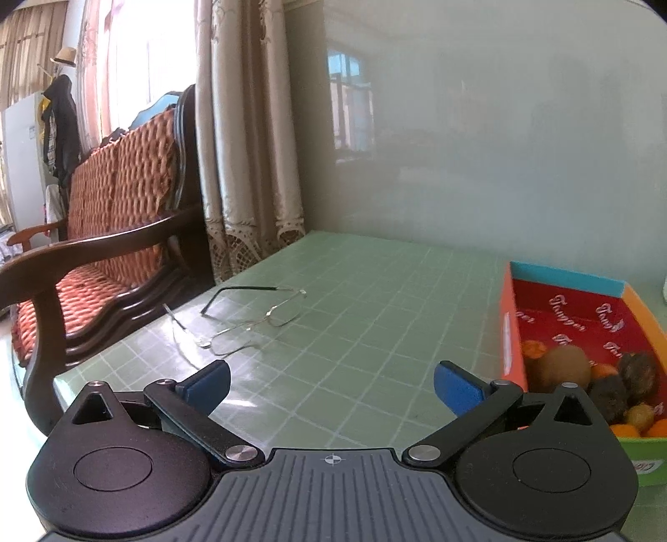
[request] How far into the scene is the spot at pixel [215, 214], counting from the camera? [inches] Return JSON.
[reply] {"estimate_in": 23.4}
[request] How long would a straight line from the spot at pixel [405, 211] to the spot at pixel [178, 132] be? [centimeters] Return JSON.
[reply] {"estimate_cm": 56.1}
